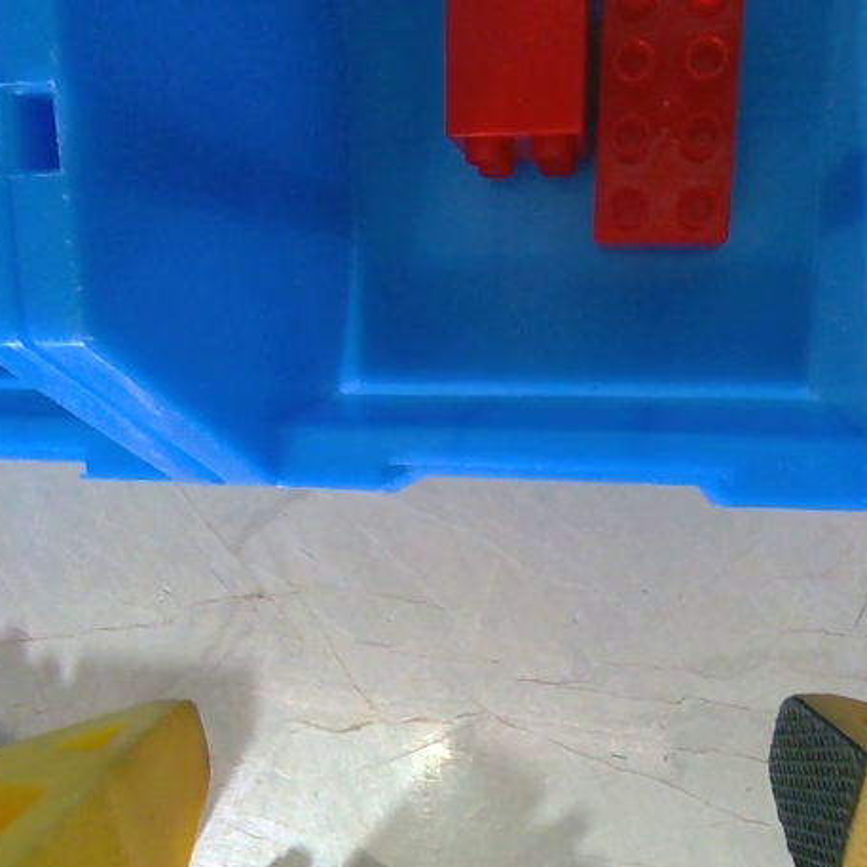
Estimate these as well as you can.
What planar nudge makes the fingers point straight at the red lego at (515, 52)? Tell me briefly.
The offset is 6 mm to the right and 81 mm up.
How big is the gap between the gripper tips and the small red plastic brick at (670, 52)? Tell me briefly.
It's 154 mm.
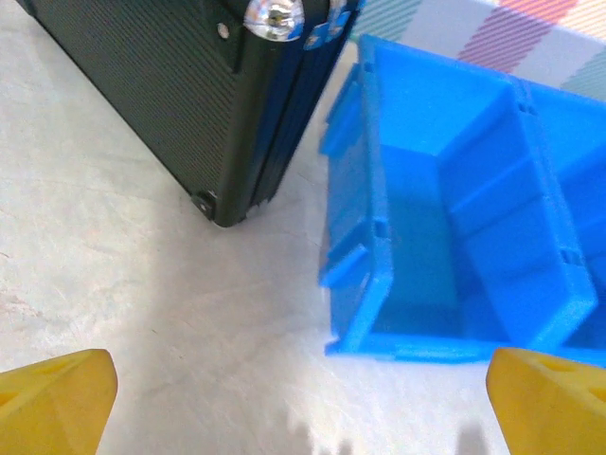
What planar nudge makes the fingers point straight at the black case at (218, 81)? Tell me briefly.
The offset is 38 mm to the left and 58 mm up.
